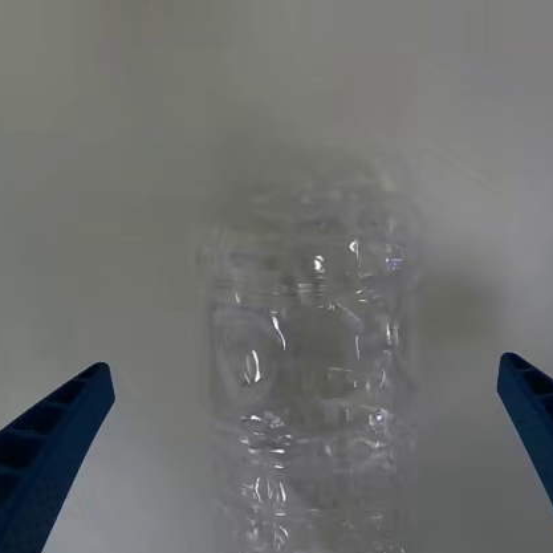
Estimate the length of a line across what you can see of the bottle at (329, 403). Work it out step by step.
True span ≈ 6.8 cm
Opposite edges: (208, 403), (413, 403)
Span in the image = 413 − 208 = 205 px
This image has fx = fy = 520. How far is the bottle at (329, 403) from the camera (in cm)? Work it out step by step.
Depth = focal length × true span ÷ span in the image = 520 × 6.8 ÷ 205 = 17.2 cm
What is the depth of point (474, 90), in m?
0.16
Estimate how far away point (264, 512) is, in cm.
17.6
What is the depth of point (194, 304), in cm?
17.3
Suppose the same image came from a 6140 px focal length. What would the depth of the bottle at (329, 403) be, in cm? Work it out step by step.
Depth = focal length × true span ÷ span in the image = 6140 × 6.8 ÷ 205 = 203.7 cm
